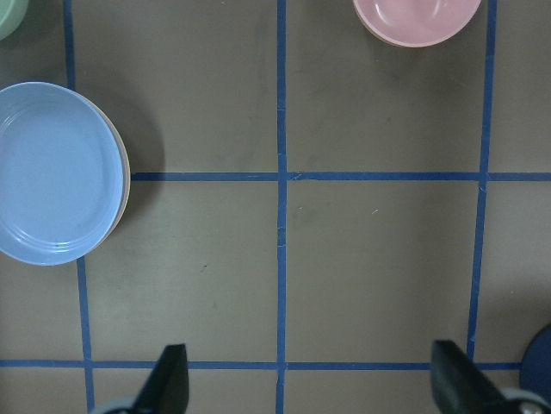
Operator: What lateral offset do the fingertips have to make up to be aligned with the blue plate at <62, 168> (metres)? No need to be exact. Answer in JSON. Positive means right.
Robot: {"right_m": -0.26}
Operator: Depth reading at the pink plate at <411, 23> (metres)? No need to be exact. Answer in JSON.
Robot: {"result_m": 0.44}
Operator: Forward distance along the tool axis, fingertips to the blue plate at <62, 168> (metres)? No need to be exact. Answer in JSON.
Robot: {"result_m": 0.32}
Operator: Measure how far the pink plate at <411, 23> sits above or below the gripper's centerline in the wrist view. Report lengths in metres. No need to be exact. Answer in JSON. Positive means up.
Robot: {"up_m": 0.23}
Operator: wrist cam: the blue plate at <62, 168> above or below the jaws' center line, how far
Report lengths in metres. No need to be exact. Answer in JSON. Positive means up.
Robot: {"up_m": 0.07}
Operator: teleop check: sideways distance from claw to the pink plate at <411, 23> (metres)? No need to be exact. Answer in JSON. Use signs: + is right.
Robot: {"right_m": 0.14}
